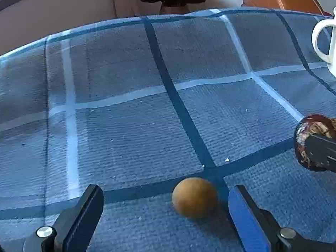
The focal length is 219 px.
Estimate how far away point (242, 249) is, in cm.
11.6
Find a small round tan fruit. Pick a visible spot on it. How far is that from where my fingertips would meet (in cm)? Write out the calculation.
Where the fingertips would meet: at (164, 187), depth ~ 13.1 cm
Small round tan fruit: at (194, 202), depth ~ 12.4 cm
Forward = object depth - fingertip depth = 12.4 - 13.1 = -0.7 cm
Right of the fingertips ~ 1.8 cm
Down from the fingertips ~ 0.8 cm
Straight-line distance = sqrt(forward**2 + right**2 + down**2) = sqrt((-0.7)**2 + 1.8**2 + 0.8**2) = 2.1 cm
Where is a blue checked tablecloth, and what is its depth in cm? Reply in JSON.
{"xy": [126, 99], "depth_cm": 21.3}
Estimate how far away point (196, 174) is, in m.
0.16
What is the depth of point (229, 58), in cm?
24.7
